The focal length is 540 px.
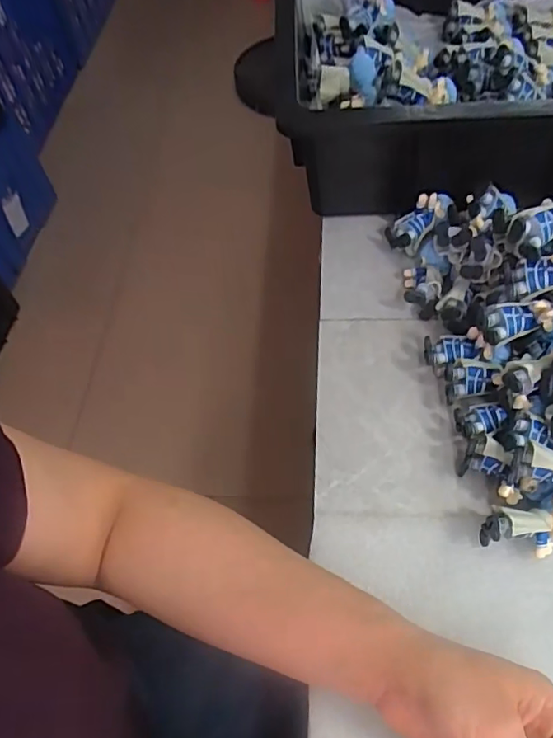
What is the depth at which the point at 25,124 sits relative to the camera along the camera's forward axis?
2207 mm

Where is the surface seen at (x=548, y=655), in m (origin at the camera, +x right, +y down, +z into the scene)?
(0.158, 0.167, 0.258)

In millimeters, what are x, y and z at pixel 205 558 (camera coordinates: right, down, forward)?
(-37, 110, 288)

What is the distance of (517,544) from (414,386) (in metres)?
0.139

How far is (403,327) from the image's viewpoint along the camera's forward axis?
1.420 feet

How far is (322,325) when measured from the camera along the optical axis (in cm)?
44.6

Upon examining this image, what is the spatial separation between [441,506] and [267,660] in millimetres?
148

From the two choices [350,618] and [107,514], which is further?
[107,514]

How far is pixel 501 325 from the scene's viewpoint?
1.180 ft

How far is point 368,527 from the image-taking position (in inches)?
12.89

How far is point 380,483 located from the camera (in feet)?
1.145

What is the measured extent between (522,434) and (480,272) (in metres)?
0.130

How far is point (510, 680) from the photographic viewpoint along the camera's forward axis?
208mm

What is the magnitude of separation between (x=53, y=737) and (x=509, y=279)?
14.48 inches

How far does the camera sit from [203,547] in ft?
0.954

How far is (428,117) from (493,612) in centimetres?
34.2

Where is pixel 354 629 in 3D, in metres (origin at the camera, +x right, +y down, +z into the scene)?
(0.040, 0.134, 0.242)

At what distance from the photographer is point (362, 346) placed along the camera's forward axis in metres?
0.426

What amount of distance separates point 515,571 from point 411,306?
0.736 ft
